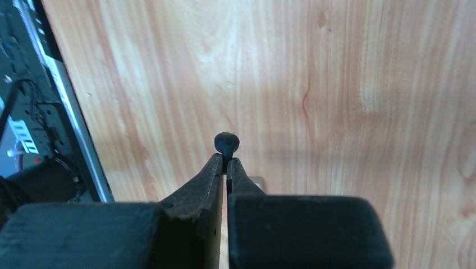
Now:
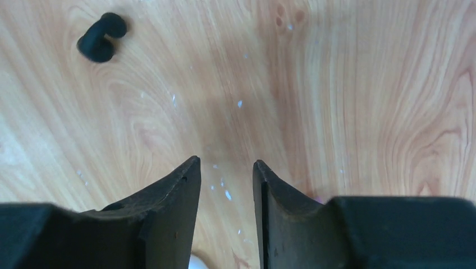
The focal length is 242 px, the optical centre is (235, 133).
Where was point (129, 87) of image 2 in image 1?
out of view
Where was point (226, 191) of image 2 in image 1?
out of view
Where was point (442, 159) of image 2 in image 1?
out of view
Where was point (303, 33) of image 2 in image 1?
out of view
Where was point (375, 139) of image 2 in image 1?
out of view
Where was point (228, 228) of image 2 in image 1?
out of view
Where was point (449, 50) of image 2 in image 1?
out of view
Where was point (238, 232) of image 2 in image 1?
out of view
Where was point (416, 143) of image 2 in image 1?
out of view
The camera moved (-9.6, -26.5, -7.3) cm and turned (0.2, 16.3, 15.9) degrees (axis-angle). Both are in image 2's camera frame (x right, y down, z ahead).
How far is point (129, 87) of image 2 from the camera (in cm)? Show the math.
Match in image 1: out of view, so can't triangulate
Estimated depth ≈ 14.0 cm
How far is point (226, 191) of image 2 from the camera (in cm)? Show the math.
Match in image 1: out of view, so can't triangulate
Estimated depth ≈ 17.5 cm
